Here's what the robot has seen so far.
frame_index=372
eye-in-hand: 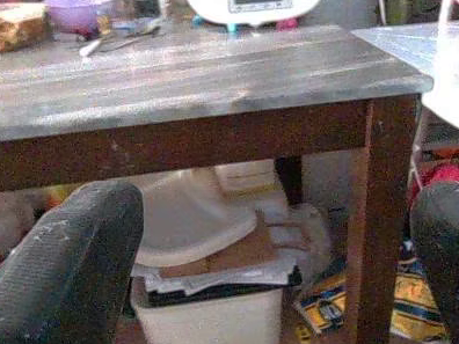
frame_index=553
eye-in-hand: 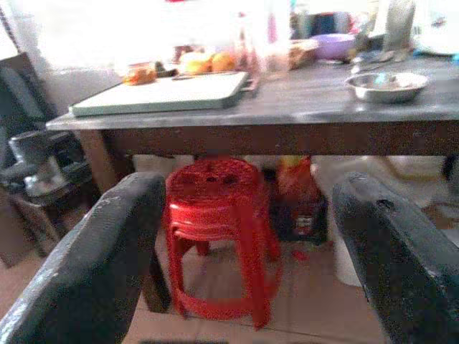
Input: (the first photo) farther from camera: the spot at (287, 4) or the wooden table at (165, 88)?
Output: The spot at (287, 4).
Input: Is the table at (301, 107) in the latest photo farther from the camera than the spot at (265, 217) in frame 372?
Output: Nope.
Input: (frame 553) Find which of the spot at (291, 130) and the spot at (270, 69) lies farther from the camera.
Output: The spot at (270, 69).
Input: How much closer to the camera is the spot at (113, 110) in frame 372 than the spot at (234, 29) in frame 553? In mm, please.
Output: 314 mm.
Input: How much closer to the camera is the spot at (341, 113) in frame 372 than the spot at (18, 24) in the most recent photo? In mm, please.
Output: 686 mm.
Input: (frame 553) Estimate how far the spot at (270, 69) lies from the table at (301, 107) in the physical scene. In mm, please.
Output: 276 mm.
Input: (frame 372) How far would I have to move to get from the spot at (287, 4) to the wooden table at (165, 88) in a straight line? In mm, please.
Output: 385 mm.
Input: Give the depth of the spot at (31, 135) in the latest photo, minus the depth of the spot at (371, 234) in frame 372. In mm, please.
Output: 241 mm.
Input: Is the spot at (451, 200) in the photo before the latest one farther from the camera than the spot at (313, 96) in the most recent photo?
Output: Nope.
